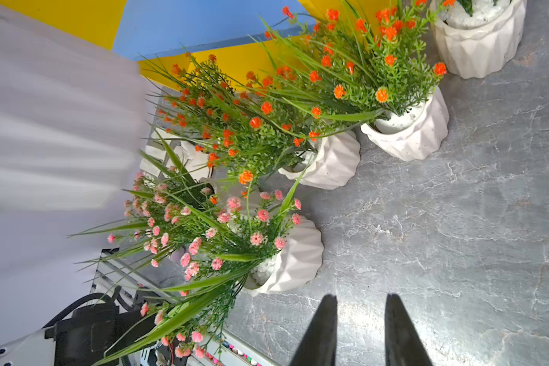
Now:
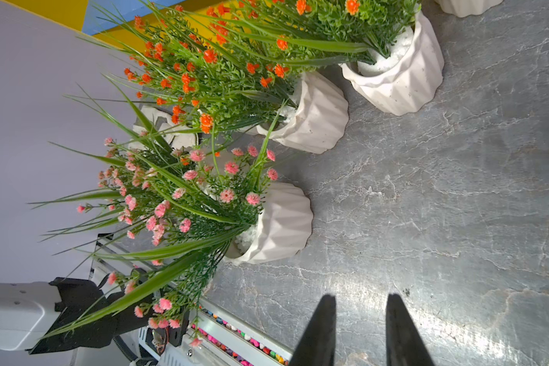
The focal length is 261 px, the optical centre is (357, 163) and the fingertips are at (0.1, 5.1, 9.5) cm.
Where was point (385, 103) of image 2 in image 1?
[397, 153]
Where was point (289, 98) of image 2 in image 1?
[310, 144]
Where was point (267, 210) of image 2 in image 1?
[285, 246]
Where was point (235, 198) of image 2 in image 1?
[264, 241]
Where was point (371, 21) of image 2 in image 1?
[393, 100]
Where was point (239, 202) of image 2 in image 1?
[267, 244]
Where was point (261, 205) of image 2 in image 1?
[284, 246]
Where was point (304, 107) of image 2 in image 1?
[324, 153]
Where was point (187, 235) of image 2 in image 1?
[215, 271]
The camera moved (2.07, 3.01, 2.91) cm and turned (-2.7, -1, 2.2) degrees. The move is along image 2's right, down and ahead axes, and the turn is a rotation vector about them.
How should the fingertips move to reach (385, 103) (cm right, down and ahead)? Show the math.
Same point in image 1: (397, 153)
Lens distortion: small, but non-square pixels can throw off triangulation
Estimated depth ≈ 26.0 cm
Right of the camera ≈ 2.8 cm
Down from the camera ≈ -5.6 cm
From the fingertips = (right, down, depth) − fingertips = (2.8, -5.6, 26.0) − (0.1, 5.1, 9.5) = (2.7, -10.7, 16.5) cm
Between the fingers? no
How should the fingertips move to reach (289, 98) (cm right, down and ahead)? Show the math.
Same point in image 1: (310, 144)
Lens distortion: small, but non-square pixels can throw off triangulation
Estimated depth ≈ 27.1 cm
Right of the camera ≈ -7.0 cm
Down from the camera ≈ -6.4 cm
From the fingertips = (right, down, depth) − fingertips = (-7.0, -6.4, 27.1) − (0.1, 5.1, 9.5) = (-7.1, -11.5, 17.6) cm
Between the fingers? no
